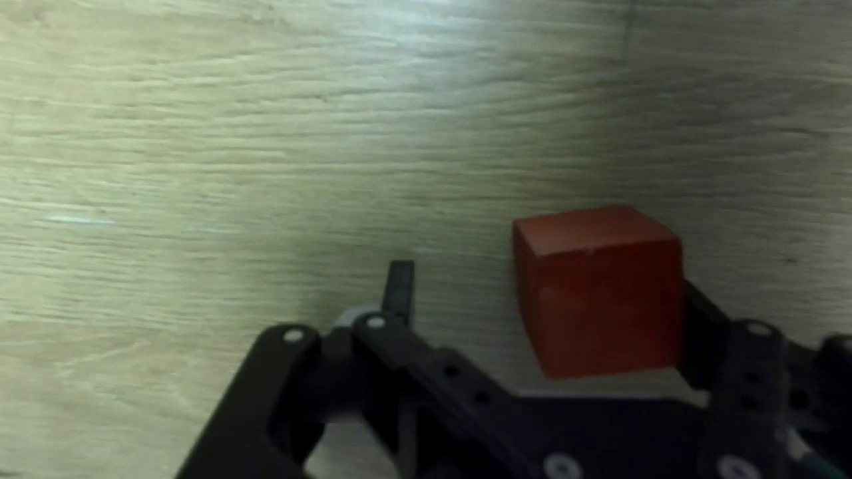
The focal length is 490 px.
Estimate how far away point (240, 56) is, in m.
0.16
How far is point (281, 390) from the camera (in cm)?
9.4
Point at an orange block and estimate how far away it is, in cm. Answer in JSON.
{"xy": [602, 307], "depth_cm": 13.8}
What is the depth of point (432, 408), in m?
0.09
